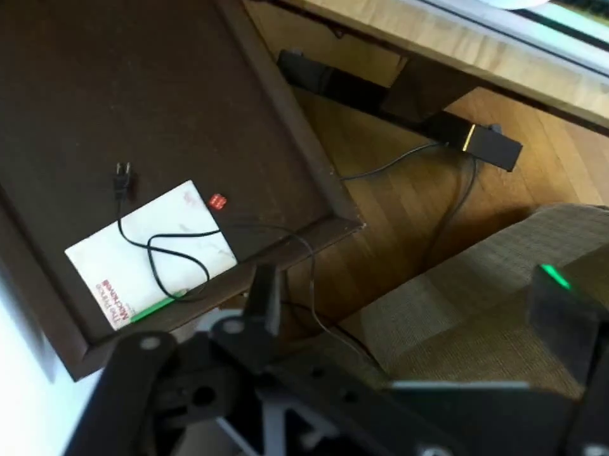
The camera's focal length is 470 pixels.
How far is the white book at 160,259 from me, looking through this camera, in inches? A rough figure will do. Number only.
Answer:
24
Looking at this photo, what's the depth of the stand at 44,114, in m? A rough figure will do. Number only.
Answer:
0.60
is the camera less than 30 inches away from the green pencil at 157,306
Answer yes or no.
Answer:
yes
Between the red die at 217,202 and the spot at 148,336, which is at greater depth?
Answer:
red die at 217,202
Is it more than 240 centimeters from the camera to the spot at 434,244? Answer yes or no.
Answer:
no
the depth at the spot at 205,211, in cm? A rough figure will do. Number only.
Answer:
60
